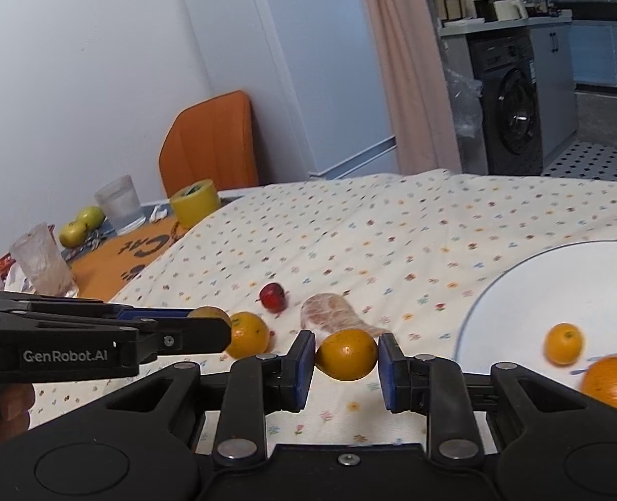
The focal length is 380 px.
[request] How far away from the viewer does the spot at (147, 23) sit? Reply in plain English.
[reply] The image puts the spot at (147, 23) at a depth of 111.9 centimeters.
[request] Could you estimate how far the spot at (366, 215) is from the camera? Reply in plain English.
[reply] The spot at (366, 215) lies at roughly 41.8 centimeters from the camera.
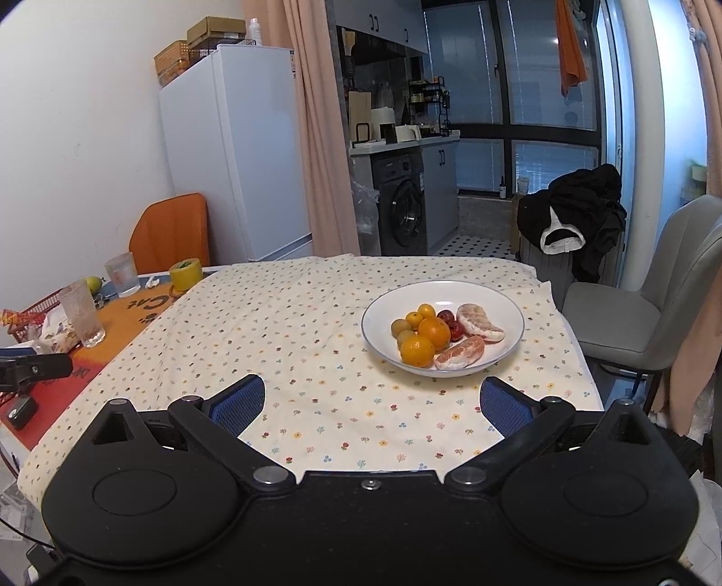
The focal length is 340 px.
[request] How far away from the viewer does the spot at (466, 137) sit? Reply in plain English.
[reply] The image puts the spot at (466, 137) at a depth of 261.2 centimeters.
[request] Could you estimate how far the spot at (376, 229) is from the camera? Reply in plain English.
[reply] The spot at (376, 229) lies at roughly 184.5 centimeters from the camera.
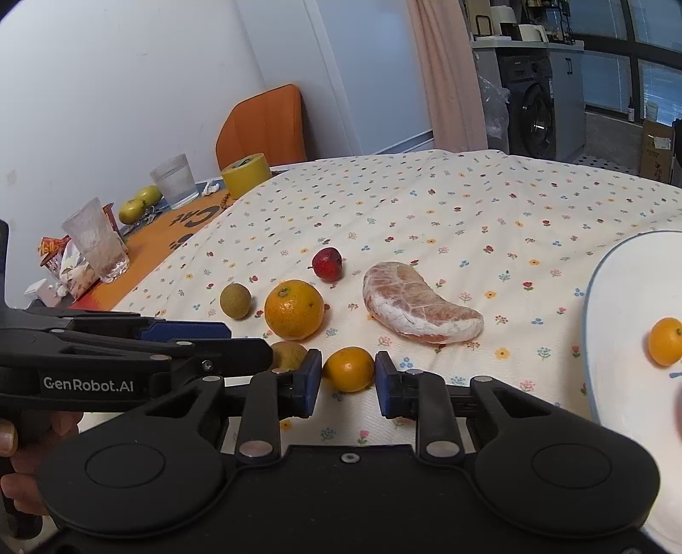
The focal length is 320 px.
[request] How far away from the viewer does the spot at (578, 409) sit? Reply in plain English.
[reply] The image puts the spot at (578, 409) at a depth of 11.4 centimeters.
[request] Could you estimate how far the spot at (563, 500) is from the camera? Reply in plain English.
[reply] The spot at (563, 500) lies at roughly 3.5 centimeters from the camera.
